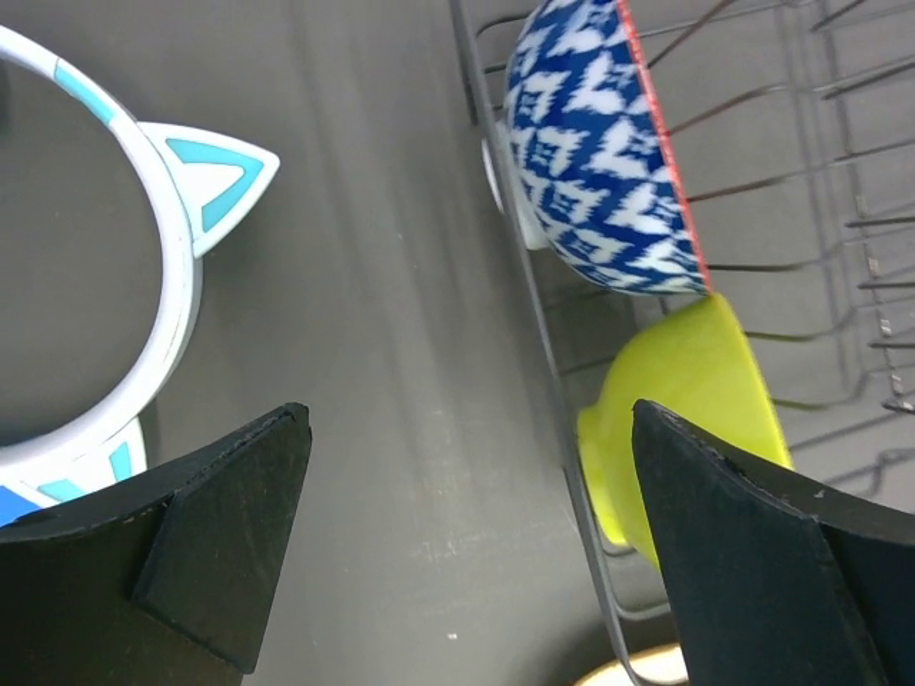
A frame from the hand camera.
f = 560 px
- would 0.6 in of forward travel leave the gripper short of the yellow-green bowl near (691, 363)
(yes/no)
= Yes.
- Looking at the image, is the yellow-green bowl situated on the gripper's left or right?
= right
